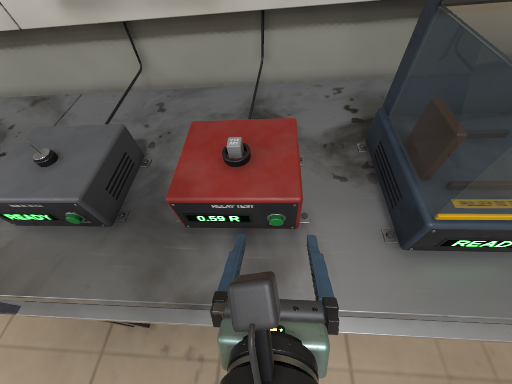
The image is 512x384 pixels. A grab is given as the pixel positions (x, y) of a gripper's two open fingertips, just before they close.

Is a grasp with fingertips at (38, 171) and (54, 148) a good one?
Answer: Yes

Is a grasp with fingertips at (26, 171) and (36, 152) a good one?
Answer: No

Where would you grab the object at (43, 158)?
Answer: [[32, 168], [61, 150]]

